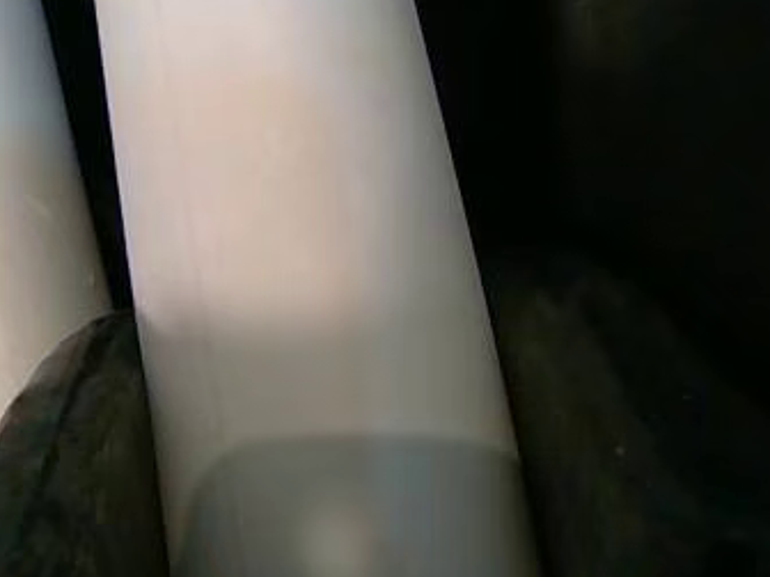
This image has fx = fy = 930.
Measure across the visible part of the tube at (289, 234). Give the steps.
True size ≈ 3.2 cm
Edge pixels: (130, 258), (461, 209)
Apparent size = √((461 - 130)² + (258 - 209)²) = 335 px
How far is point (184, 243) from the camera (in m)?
0.085
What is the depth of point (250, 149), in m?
0.084
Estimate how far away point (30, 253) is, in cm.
10.4
